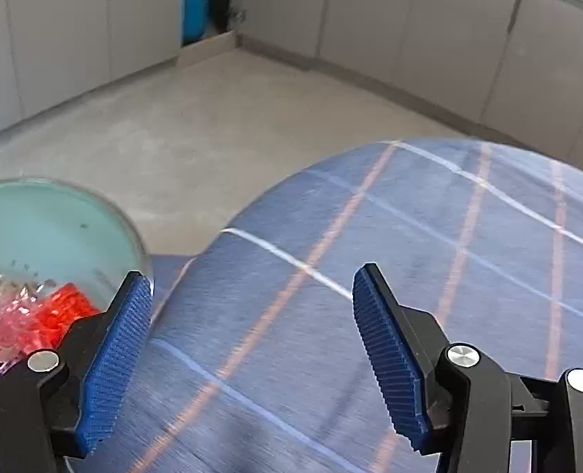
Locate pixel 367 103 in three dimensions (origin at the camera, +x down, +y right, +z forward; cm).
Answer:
(-58.2, 34.5, 183.7)

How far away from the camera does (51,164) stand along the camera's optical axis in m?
1.20

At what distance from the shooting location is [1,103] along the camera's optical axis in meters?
1.10

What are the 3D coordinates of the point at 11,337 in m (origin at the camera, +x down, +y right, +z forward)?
(0.093, -0.225, 0.296)

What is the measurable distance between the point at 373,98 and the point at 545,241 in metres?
1.68

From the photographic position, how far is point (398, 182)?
13.87 inches

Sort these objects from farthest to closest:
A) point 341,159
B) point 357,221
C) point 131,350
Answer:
point 341,159, point 357,221, point 131,350

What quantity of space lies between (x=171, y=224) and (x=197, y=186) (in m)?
0.18

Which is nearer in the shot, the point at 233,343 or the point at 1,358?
the point at 233,343

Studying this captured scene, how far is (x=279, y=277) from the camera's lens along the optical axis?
258 mm

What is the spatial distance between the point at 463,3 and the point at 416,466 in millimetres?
1715

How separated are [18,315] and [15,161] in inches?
44.87

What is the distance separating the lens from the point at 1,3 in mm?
899

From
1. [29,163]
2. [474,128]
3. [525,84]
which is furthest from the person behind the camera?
[474,128]

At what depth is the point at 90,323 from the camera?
0.294ft

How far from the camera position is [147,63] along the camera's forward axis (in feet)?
5.27

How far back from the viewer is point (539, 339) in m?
0.26

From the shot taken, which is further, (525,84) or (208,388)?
(525,84)

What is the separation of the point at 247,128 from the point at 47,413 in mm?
1541

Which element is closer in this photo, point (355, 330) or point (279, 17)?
point (355, 330)

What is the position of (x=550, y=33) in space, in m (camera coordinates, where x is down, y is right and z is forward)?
(-0.724, 1.029, 1.314)

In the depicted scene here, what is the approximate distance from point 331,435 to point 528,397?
139 millimetres

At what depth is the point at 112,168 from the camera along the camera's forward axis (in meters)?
1.25
